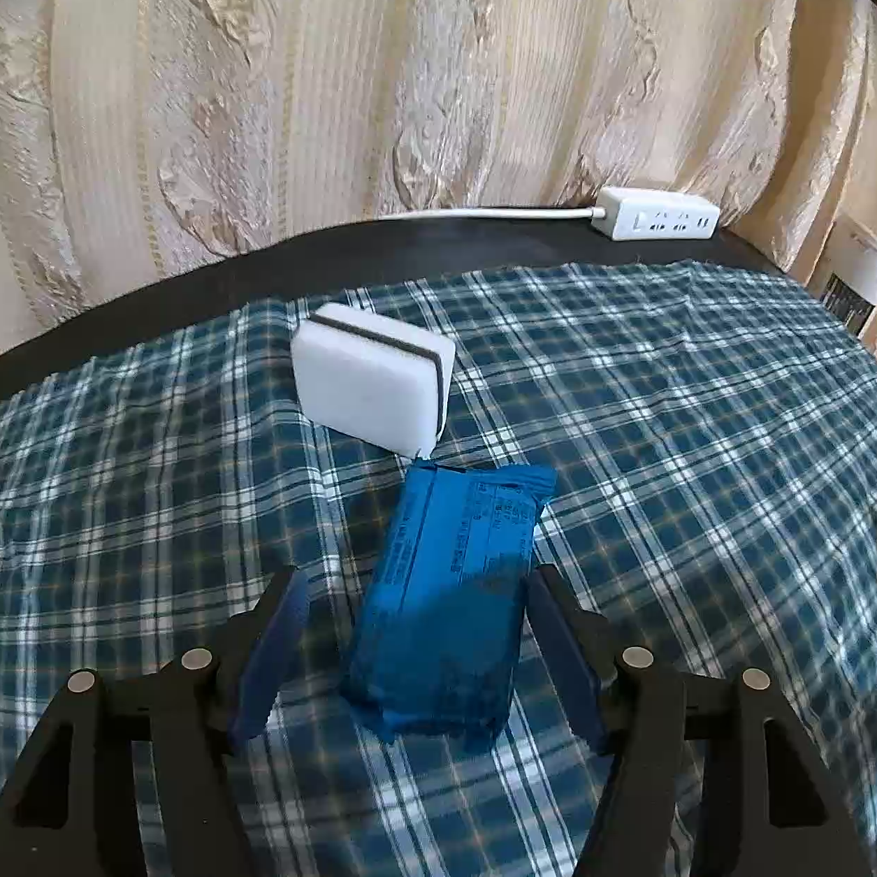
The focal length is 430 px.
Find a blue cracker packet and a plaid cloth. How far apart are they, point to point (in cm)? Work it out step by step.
Blue cracker packet: pixel (438, 629), depth ≈ 11.0 cm
Plaid cloth: pixel (745, 471), depth ≈ 17.1 cm
Gap across the image ≈ 16.3 cm
Depth gap = 17.1 − 11.0 = 6.1 cm
Total distance = √(gap across the image² + depth gap²) = √(16.3² + 6.1²) = 17.4 cm
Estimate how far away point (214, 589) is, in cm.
13.9
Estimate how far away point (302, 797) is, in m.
0.096
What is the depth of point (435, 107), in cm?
23.1
